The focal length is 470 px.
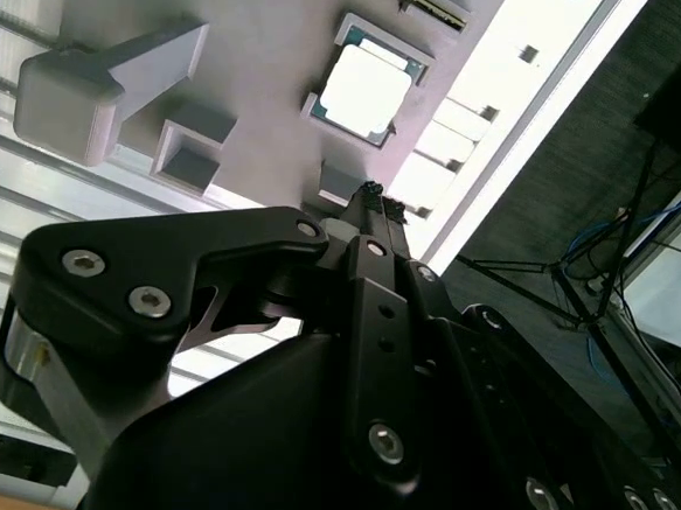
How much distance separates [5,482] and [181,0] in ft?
3.078

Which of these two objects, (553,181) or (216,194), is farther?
(553,181)

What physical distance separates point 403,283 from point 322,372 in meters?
0.047

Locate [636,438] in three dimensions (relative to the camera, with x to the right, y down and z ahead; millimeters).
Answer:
(1150, 713, 1800)

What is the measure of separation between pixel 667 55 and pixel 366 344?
1.300 metres

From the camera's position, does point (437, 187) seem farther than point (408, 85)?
Yes

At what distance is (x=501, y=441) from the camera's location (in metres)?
0.072

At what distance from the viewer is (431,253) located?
0.350m

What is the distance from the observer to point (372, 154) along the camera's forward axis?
30.1 centimetres

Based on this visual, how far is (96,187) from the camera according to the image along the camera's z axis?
1.057ft

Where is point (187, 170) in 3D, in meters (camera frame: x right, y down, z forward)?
(-0.093, -0.051, 0.281)

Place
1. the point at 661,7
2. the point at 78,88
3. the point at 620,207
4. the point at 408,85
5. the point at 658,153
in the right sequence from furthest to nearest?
1. the point at 620,207
2. the point at 658,153
3. the point at 661,7
4. the point at 408,85
5. the point at 78,88

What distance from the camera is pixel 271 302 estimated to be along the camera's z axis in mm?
109

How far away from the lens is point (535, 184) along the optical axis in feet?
4.037

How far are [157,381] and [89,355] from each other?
0.011m

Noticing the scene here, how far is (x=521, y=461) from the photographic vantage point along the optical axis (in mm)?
71

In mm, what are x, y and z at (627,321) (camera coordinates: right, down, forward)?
(667, 154, 1073)

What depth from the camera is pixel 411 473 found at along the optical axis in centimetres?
6.2

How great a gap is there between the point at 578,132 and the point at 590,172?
0.399ft

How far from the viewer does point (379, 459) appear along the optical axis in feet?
0.203

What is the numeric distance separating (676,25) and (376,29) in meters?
1.114

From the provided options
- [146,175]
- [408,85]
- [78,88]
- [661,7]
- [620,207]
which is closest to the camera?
[78,88]

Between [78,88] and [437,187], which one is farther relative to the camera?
[437,187]
